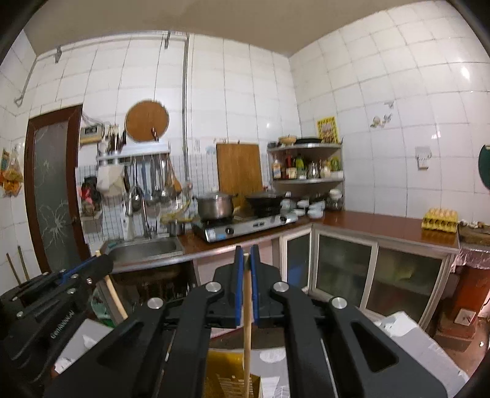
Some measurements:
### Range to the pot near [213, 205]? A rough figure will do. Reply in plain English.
It's 1.2 meters away.

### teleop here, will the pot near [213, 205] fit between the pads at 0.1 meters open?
No.

